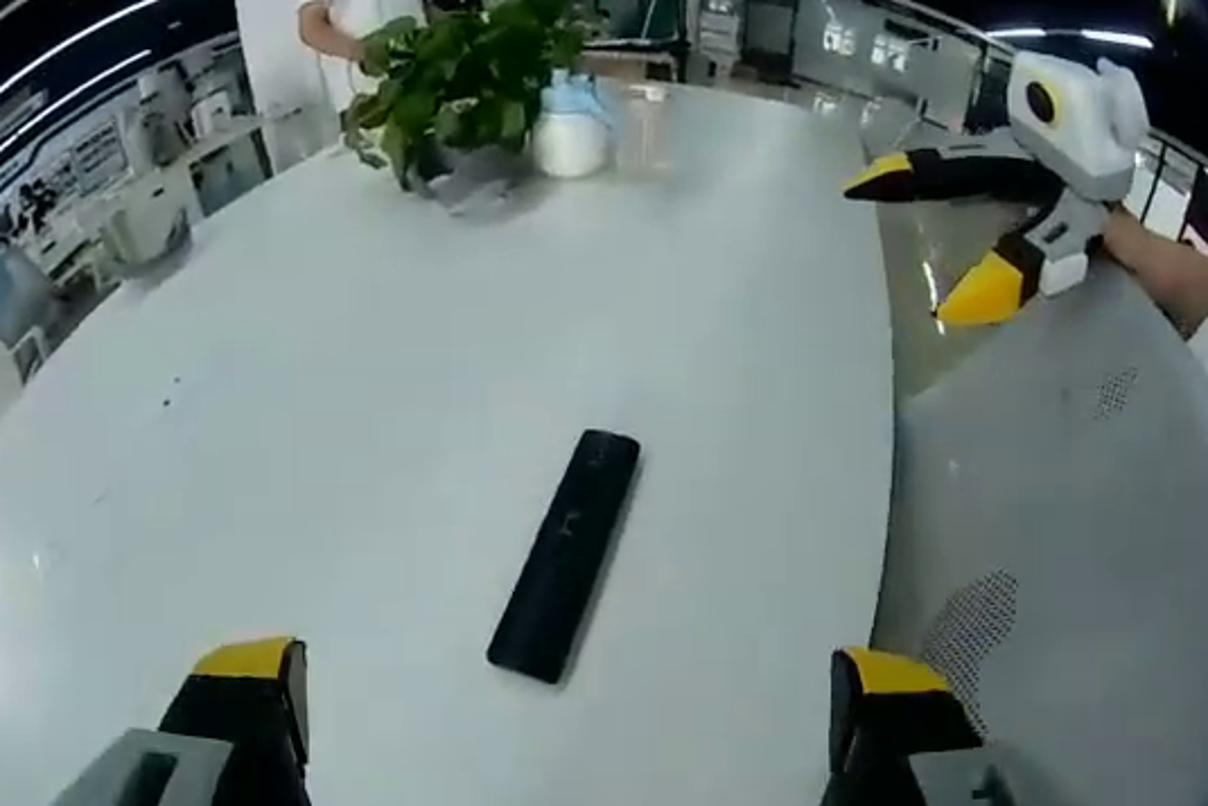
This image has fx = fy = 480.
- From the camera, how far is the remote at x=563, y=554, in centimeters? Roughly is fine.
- I'd say 24 cm.
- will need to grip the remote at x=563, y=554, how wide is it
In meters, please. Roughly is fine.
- Somewhere near 0.04 m.
